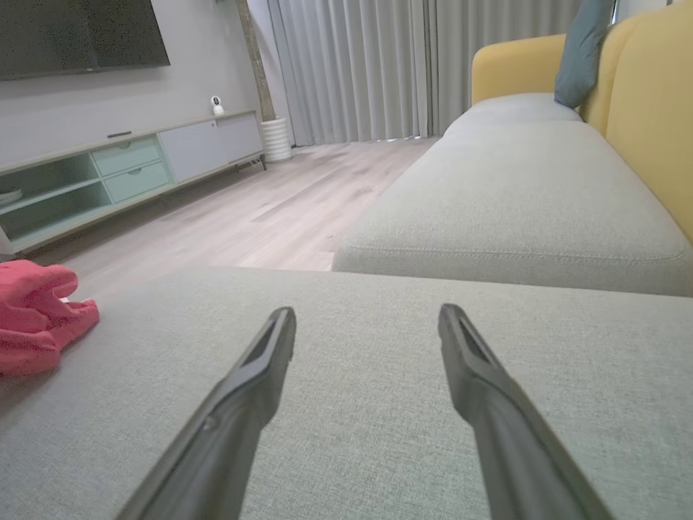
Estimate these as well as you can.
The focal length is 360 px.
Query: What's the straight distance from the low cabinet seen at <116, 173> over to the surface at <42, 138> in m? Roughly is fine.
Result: 0.5 m
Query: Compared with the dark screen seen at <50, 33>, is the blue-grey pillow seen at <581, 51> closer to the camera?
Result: Yep
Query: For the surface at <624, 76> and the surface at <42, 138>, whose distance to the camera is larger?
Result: The surface at <42, 138>
